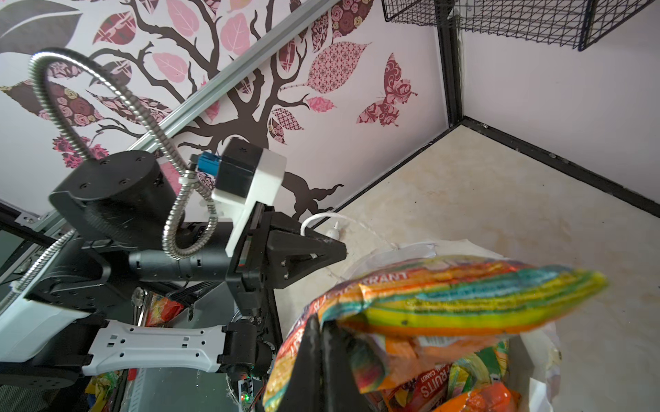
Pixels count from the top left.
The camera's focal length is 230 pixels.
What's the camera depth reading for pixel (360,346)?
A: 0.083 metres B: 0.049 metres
A
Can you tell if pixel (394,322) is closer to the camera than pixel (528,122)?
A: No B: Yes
B
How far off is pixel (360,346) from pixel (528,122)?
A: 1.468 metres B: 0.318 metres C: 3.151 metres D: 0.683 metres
D
